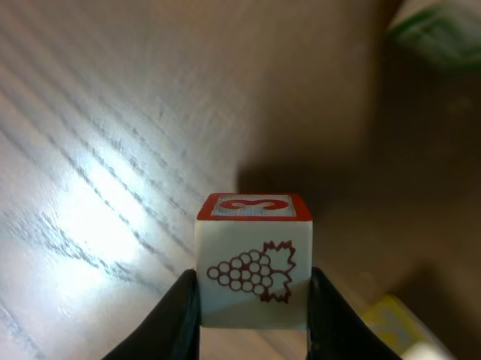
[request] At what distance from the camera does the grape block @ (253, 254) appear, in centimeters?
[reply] around 8.4 centimeters
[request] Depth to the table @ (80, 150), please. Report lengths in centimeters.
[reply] around 11.0 centimeters
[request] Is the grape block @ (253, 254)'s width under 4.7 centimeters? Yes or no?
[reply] yes
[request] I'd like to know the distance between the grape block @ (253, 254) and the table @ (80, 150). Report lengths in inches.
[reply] around 2.7 inches
